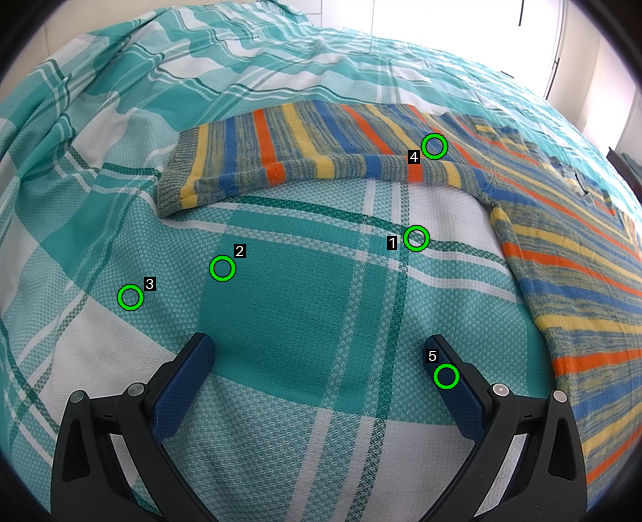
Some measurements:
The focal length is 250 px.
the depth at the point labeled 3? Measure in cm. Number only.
10.3

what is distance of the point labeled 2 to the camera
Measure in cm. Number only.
11.4

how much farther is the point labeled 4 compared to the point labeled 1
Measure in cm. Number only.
4.4

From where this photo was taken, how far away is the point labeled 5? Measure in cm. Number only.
7.8

